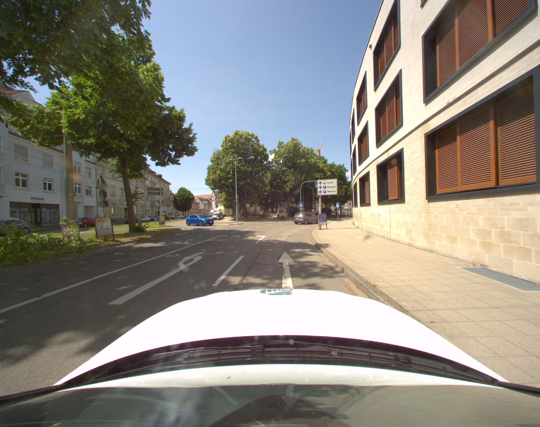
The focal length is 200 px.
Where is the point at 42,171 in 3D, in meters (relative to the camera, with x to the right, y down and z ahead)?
(-30.16, -5.29, 26.30)

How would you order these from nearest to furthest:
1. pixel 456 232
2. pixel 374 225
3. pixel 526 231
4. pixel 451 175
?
pixel 526 231
pixel 456 232
pixel 451 175
pixel 374 225

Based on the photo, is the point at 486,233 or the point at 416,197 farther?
the point at 416,197

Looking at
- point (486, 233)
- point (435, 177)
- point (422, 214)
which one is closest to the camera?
point (486, 233)

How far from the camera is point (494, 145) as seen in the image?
175 inches

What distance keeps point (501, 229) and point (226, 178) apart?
111ft

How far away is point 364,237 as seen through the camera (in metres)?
10.3

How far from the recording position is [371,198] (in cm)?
1192

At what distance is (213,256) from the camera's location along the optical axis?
24.0 ft

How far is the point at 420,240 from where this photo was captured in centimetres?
690

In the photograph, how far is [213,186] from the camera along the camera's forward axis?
37295 mm

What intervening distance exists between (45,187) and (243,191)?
91.4 ft

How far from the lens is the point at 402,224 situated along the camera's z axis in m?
8.12

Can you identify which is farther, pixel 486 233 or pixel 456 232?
pixel 456 232

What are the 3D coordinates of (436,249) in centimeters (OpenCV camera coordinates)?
(488, 108, 605)

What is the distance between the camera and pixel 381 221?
1043 centimetres

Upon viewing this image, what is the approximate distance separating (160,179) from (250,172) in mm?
48593

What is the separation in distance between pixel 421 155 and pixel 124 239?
48.3 ft

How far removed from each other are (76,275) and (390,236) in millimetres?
11294

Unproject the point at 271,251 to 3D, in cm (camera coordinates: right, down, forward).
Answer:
(-10, 155, 809)

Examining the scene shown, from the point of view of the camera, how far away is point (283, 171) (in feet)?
127

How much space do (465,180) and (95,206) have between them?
4871 centimetres

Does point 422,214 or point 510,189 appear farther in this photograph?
point 422,214
